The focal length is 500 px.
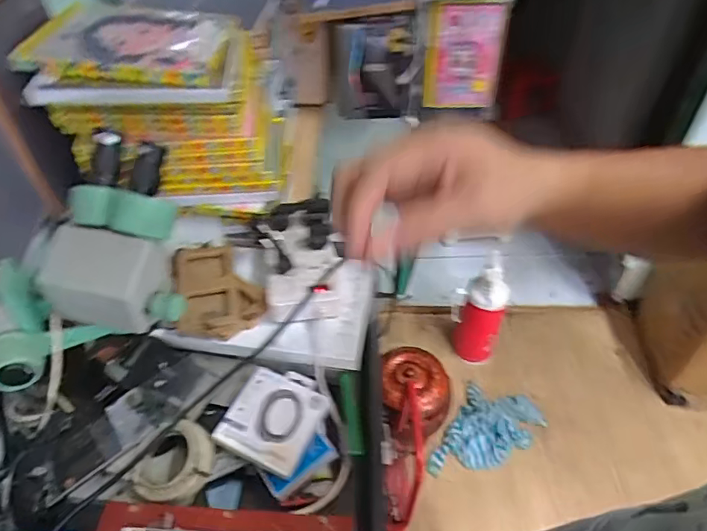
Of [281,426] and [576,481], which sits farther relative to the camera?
[576,481]

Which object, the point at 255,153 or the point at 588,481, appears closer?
the point at 255,153

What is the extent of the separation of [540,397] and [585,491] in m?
0.298

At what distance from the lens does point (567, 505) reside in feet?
4.500

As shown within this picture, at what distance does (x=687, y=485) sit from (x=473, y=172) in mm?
1480

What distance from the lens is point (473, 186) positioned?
0.287 m

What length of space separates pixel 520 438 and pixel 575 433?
192 millimetres

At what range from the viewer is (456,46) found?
1098mm

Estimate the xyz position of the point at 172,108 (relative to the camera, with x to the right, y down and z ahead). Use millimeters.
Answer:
(-267, -232, 738)

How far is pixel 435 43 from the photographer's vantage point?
1.083 metres

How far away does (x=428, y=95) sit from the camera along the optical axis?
1156 millimetres

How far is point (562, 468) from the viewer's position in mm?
1446

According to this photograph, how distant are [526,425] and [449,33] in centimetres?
111.1

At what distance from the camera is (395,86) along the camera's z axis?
3.699ft

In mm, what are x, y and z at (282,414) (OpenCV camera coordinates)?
(-88, 184, 616)

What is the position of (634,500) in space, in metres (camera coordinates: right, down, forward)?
(0.763, 0.638, 1.357)

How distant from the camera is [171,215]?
56.3 centimetres

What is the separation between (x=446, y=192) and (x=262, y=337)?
463mm

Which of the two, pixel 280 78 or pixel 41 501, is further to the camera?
pixel 280 78

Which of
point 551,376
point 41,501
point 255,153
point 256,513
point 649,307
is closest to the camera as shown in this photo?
point 256,513

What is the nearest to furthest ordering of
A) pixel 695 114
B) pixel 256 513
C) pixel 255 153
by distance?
pixel 256 513
pixel 255 153
pixel 695 114

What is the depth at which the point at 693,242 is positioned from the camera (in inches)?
16.48

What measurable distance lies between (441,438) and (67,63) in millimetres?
1287
